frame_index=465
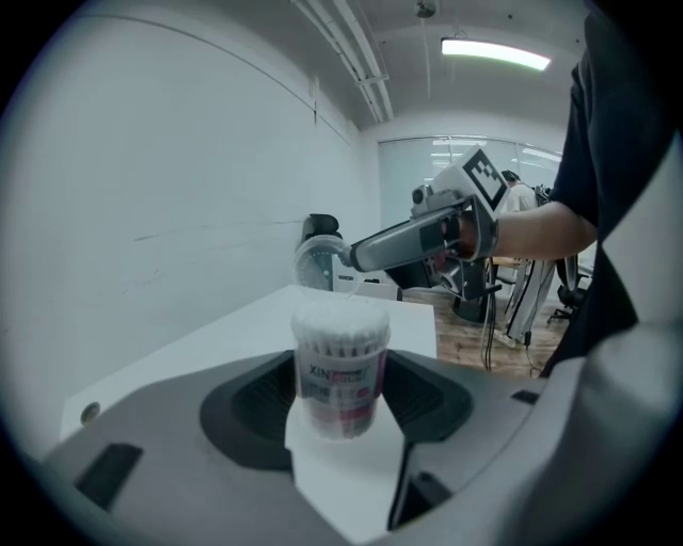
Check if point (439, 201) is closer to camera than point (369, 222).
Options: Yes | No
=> Yes
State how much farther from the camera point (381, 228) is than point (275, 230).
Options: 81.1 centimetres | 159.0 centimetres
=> 159.0 centimetres
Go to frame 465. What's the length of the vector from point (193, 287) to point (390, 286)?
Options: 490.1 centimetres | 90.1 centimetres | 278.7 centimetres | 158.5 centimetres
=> 90.1 centimetres
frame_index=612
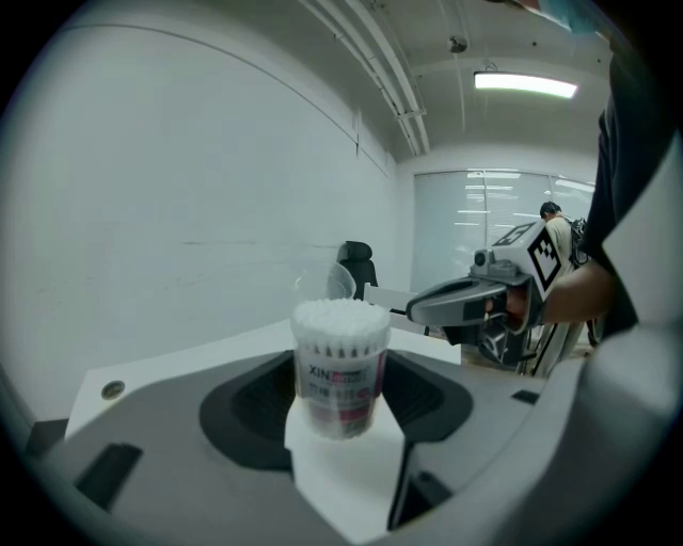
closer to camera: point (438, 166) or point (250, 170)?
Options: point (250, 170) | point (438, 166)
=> point (250, 170)
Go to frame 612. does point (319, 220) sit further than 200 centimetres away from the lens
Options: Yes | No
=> No
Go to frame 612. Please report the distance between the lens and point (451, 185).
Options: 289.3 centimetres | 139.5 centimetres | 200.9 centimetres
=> 200.9 centimetres
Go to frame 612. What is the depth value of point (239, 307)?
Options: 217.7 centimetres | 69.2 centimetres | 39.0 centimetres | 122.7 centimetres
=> 69.2 centimetres
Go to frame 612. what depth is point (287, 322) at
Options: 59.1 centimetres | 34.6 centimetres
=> 59.1 centimetres
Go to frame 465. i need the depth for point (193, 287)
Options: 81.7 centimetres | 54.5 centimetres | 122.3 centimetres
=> 54.5 centimetres
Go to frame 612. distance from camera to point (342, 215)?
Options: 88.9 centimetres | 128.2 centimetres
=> 128.2 centimetres
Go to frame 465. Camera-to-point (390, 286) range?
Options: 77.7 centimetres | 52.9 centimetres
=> 77.7 centimetres
